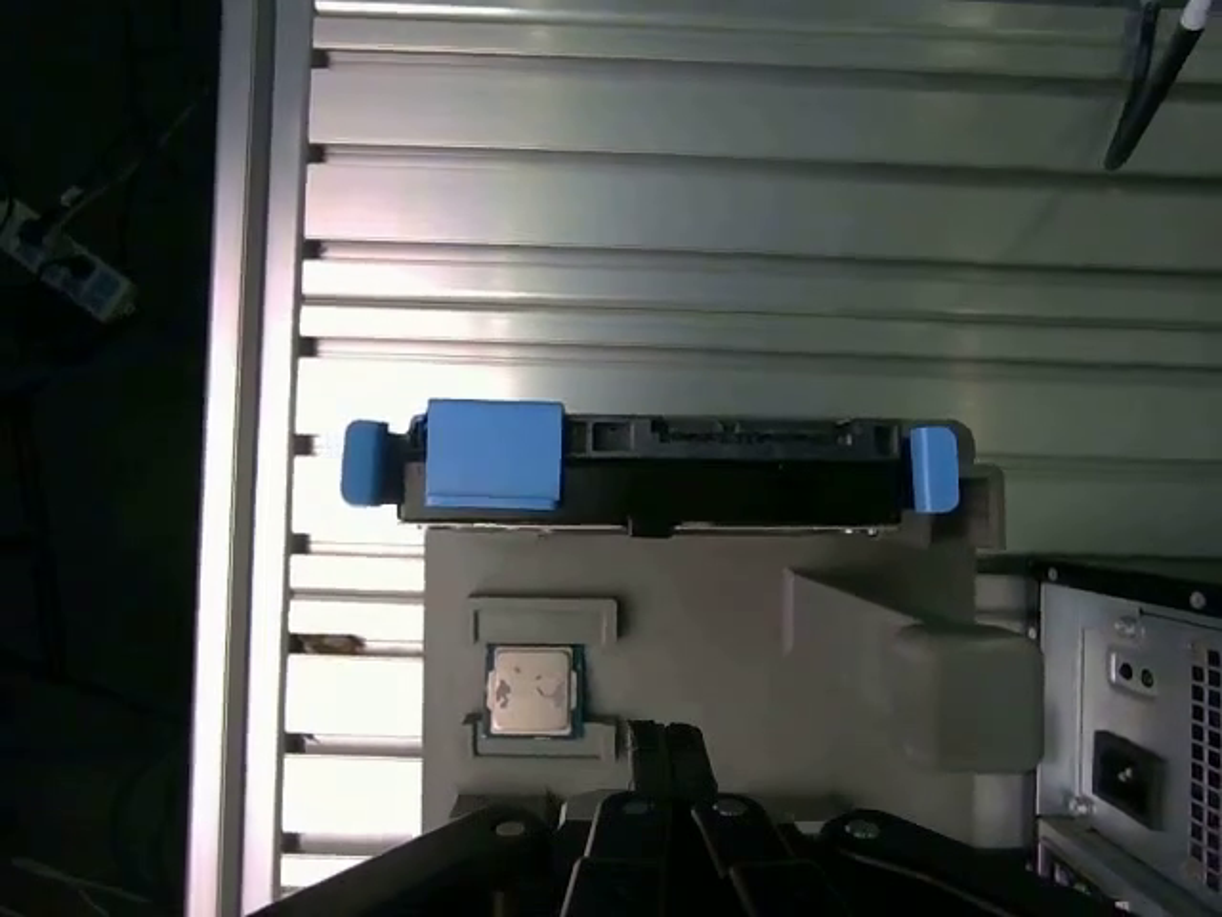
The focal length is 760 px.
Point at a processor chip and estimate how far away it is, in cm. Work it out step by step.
Position in the image: (531, 682)
Edges: (530, 646), (530, 736)
Span in the image = 736 - 646 = 90 px
Physical span ≈ 3.3 cm
Depth = focal length × physical span / span in the image = 760 × 3.3 / 90 = 27.9 cm
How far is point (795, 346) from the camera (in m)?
0.309
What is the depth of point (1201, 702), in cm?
23.5
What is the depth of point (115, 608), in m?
1.080
